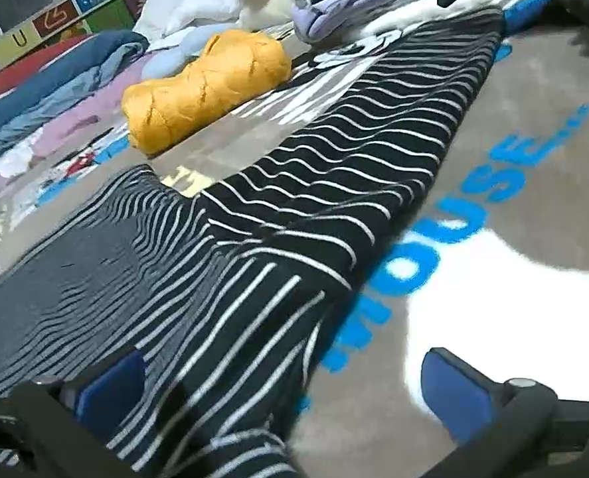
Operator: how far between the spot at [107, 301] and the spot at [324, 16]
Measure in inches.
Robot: About 15.6 inches, straight-line.
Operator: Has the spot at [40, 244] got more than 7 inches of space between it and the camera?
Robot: yes
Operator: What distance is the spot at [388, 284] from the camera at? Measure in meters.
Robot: Estimated at 0.187 meters.
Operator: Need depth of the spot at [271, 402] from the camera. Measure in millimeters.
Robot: Estimated at 154 millimeters.
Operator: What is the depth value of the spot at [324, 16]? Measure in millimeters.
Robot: It's about 507 millimeters away.
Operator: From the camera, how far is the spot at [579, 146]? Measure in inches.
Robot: I'd say 7.7 inches.
